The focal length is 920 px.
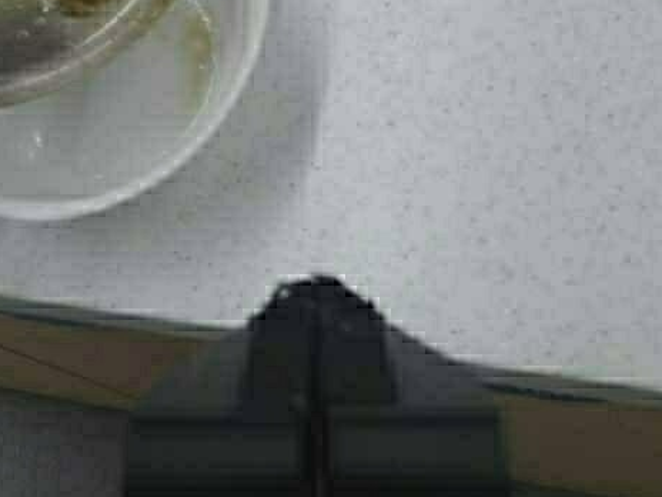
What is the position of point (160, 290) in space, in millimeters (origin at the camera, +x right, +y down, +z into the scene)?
(-64, 16, 345)

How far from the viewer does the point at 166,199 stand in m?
0.355

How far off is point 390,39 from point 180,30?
0.083 m

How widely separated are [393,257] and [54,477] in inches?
43.41

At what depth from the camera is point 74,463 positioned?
129.9 cm

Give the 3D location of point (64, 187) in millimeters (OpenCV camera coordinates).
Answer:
(-94, -21, 325)

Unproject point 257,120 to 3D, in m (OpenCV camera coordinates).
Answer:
(-0.028, -0.050, 0.356)

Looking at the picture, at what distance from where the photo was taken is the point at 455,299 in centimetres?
32.0

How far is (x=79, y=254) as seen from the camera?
356 millimetres

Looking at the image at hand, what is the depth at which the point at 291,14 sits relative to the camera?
1.200 ft

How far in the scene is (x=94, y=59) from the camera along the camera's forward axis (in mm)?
296

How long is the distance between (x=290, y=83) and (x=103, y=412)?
3.439 feet

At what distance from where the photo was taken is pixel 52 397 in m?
1.334

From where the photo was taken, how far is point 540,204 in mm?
323

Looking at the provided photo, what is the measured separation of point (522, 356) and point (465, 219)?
0.053 m

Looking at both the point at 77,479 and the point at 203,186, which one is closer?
the point at 203,186

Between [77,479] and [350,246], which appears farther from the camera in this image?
[77,479]

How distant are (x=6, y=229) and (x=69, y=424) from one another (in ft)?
3.337

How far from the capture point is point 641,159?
320mm

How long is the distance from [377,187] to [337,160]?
0.75 inches

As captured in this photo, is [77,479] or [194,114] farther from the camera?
[77,479]
